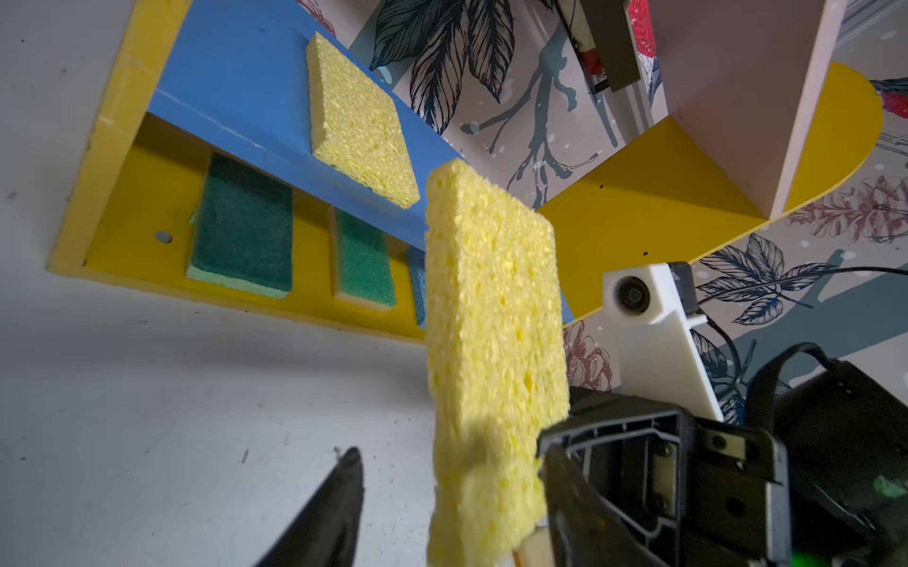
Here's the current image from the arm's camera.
By how much, and which way, is the dark green sponge at (240, 230) off to the side of the gripper? Answer in inches. Positive means left.
=> 6.6
How far off are the gripper fingertips from the lighter green sponge at (366, 265)? Answer in inches.
=> 10.9
How far away from the viewer does the dark green sponge at (240, 230) sit? Answer in inches.
=> 10.0
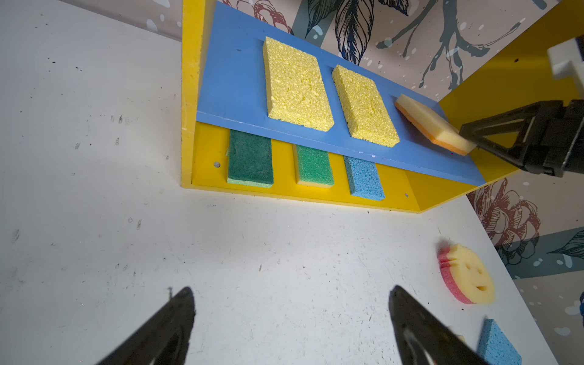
By how much, and which way, is the orange-backed sponge off to the side of the gripper? Answer in inches. Positive means left.
=> -8.0
How far away from the viewer does the orange-backed sponge sit? Answer in inches.
=> 11.6
